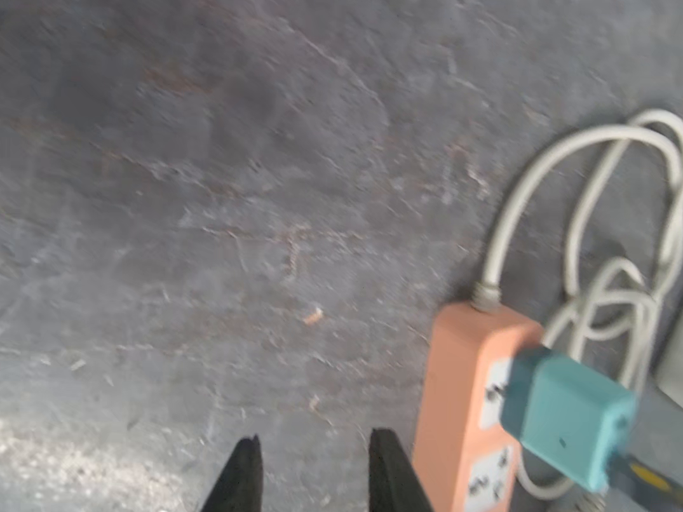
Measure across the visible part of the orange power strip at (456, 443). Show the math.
Physical size: about 5.8 cm
Edge pixels: (415, 436), (520, 454)
Apparent size = sqrt((520 - 415)^2 + (454 - 436)^2) = 107 px
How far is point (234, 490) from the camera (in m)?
0.078
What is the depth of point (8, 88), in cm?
11.4
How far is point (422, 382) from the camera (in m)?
0.225
